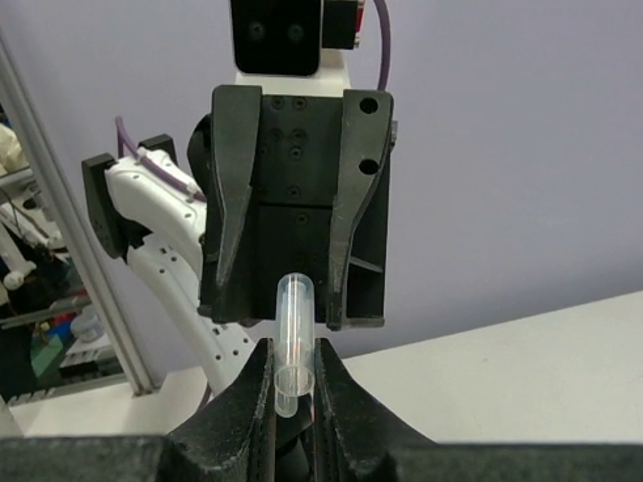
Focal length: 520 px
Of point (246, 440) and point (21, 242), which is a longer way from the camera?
point (21, 242)
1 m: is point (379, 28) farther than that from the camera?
No.
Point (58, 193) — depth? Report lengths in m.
0.705
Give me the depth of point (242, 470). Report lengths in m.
0.064
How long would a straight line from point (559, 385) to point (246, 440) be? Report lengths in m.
0.644
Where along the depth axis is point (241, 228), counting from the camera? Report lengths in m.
0.191
